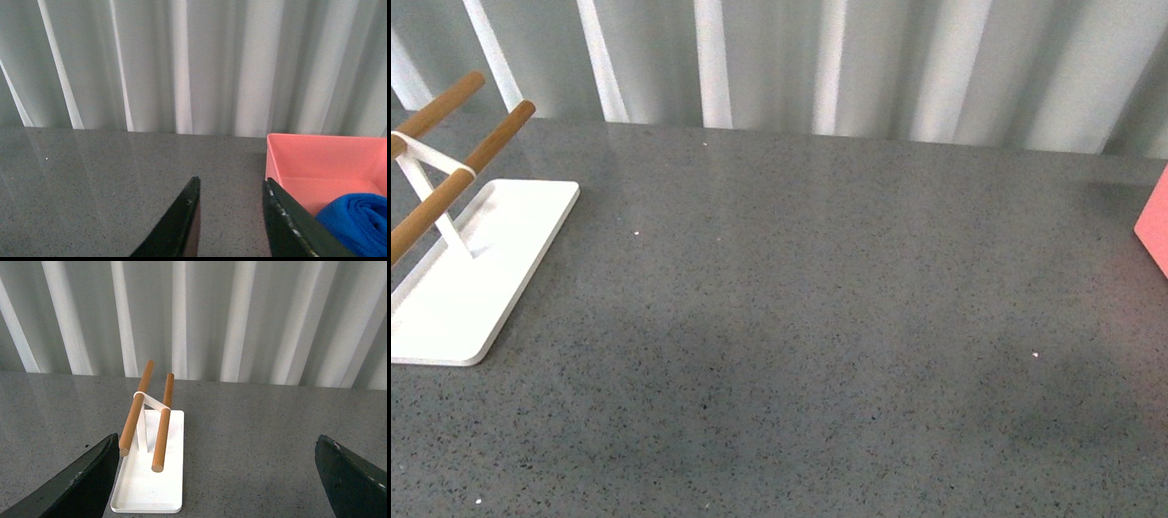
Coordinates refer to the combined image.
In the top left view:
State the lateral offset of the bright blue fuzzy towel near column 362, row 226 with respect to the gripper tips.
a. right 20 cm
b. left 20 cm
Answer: a
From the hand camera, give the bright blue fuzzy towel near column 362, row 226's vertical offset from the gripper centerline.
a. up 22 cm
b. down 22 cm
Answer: b
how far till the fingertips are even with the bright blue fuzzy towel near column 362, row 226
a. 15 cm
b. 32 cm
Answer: a
